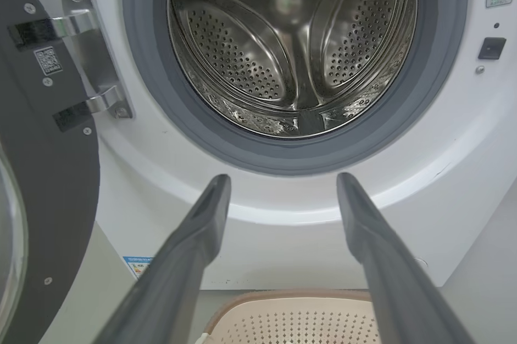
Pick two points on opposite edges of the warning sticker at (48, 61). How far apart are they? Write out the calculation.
True span ≈ 2.1 cm
Opposite edges: (42, 48), (53, 72)
Span in pixels = √((53 - 42)² + (72 - 48)²) = 26 px
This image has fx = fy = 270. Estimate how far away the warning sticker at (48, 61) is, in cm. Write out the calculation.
Distance from the camera = focal length · true span / span in pixels = 270 · 2.1 / 26 = 21.8 cm
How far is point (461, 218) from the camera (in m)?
0.408
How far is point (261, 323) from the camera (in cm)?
43.6
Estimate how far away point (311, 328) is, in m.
0.452
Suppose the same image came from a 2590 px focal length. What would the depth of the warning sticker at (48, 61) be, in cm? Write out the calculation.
Distance from the camera = focal length · true span / span in pixels = 2590 · 2.1 / 26 = 209.2 cm
